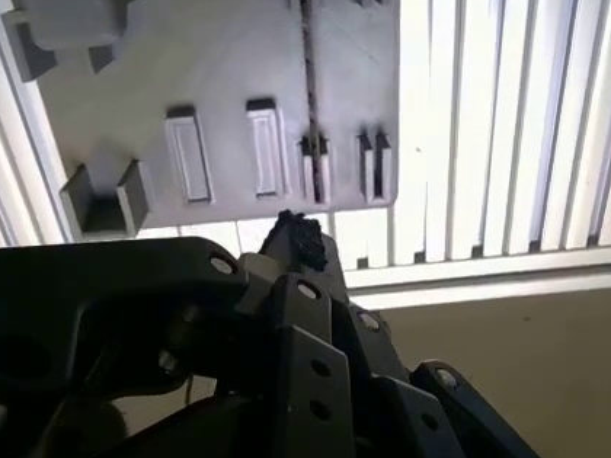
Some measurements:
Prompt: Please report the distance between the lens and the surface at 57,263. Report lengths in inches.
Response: Somewhere near 3.4 in.

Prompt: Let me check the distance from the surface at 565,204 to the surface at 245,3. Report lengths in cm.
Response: That's roughly 24.1 cm.

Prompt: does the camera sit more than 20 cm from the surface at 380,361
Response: nope

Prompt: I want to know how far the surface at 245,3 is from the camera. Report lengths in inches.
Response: 12.4 in or so.

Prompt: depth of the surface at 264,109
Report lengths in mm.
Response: The depth is 333 mm.

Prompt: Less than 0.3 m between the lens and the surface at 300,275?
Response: yep

